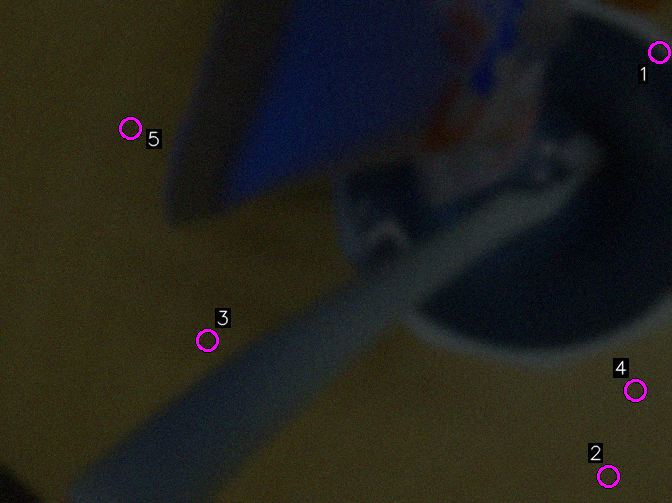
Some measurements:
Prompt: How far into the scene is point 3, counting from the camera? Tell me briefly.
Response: In camera coordinates, point 3 has a depth of 234 mm.

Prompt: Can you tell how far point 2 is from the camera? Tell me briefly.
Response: Point 2 is at a depth of 193 mm.

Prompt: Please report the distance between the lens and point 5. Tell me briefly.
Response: Point 5 is at a depth of 223 mm.

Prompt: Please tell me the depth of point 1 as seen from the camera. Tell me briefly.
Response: Point 1 sits 69 mm from the camera.

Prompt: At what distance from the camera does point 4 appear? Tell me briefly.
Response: The depth at point 4 is 182 mm.

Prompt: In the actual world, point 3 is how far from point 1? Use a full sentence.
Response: A straight line from point 3 to point 1 would be 218 mm long.

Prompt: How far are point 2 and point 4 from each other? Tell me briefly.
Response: Point 2 and point 4 are 55 mm apart.

